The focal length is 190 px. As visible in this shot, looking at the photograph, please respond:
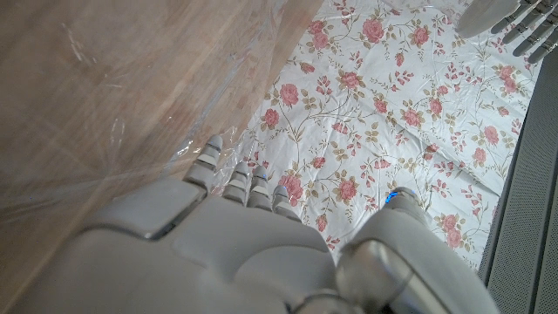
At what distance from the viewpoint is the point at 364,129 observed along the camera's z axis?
2.095 ft

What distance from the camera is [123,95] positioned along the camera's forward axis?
0.468 feet

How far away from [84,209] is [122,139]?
64 millimetres

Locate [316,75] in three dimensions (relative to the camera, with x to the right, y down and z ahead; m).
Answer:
(0.111, -0.263, 0.625)

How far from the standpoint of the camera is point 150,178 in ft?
0.761

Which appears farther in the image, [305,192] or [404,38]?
[404,38]

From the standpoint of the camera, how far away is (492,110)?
0.701 meters

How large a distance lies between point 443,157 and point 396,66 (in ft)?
1.078

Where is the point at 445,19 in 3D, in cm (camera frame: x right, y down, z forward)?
(60.7, -49.4, 71.9)

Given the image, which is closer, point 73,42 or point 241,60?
point 73,42

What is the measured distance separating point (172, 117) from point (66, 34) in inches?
4.54

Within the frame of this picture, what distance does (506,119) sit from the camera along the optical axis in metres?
0.703

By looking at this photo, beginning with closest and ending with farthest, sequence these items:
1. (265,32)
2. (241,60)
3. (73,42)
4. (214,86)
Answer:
(73,42) < (214,86) < (241,60) < (265,32)

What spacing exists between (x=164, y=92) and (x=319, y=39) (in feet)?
2.000

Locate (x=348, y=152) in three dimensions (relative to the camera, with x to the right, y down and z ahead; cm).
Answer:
(21.3, -3.4, 62.5)

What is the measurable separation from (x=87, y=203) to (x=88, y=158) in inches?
1.81

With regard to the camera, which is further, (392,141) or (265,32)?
(392,141)

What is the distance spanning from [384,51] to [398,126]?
0.251 metres

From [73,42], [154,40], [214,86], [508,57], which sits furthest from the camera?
[508,57]

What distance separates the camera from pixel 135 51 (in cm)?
13.4

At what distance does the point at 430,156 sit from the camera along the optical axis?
2.155 feet

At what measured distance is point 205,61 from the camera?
215mm

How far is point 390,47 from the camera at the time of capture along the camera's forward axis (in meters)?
0.676
